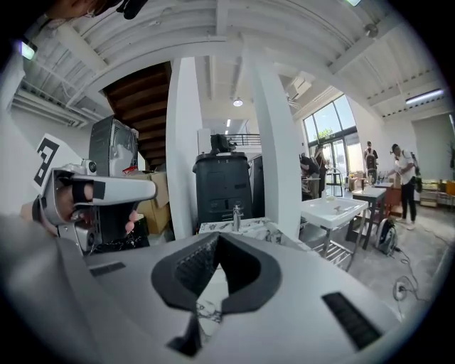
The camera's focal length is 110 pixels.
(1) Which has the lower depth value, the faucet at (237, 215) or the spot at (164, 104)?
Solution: faucet at (237, 215)
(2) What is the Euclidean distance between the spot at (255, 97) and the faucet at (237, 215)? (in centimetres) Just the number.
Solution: 103.0
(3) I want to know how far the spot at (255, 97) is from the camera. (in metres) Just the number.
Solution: 0.833
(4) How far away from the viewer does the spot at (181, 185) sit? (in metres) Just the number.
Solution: 0.975
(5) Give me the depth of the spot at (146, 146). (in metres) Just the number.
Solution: 2.091
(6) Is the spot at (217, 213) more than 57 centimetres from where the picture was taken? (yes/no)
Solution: yes
